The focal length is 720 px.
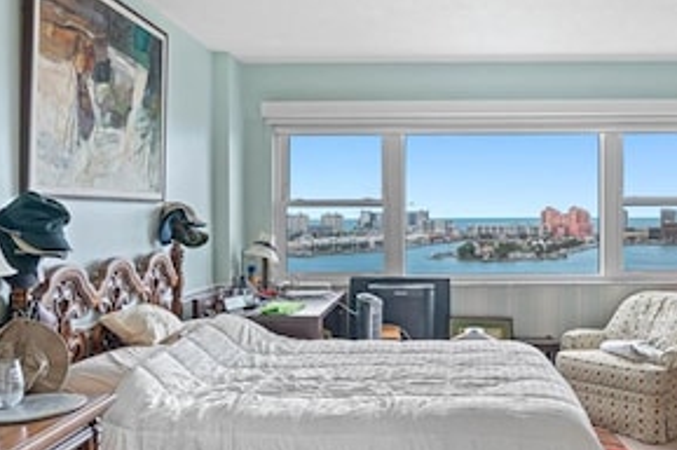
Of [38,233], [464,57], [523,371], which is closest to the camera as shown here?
[38,233]

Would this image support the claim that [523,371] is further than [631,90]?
No

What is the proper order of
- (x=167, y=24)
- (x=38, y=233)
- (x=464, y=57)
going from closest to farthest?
1. (x=38, y=233)
2. (x=167, y=24)
3. (x=464, y=57)

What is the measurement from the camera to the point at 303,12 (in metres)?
4.02

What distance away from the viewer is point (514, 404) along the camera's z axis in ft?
8.39

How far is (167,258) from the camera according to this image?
4.09 metres

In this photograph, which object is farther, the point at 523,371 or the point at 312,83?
the point at 312,83

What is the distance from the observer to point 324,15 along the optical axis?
4.06 metres

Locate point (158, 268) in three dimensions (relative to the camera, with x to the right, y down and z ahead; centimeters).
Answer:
(-93, 23, 397)

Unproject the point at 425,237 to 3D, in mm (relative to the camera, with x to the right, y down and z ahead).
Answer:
(675, 97, 5449)

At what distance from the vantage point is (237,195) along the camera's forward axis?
5.33 metres

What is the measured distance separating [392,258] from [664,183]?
84.0 inches

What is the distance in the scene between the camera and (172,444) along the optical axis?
2533 millimetres

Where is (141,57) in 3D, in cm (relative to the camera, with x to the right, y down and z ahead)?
(-97, -84, 377)

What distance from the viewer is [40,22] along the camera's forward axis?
9.51 ft

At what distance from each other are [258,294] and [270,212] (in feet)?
2.48

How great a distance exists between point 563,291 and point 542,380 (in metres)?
2.44

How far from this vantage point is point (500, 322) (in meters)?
5.23

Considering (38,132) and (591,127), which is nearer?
(38,132)

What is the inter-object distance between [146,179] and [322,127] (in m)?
1.81

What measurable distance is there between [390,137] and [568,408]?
10.5ft

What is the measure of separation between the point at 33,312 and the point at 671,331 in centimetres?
366

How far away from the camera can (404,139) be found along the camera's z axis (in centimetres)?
540
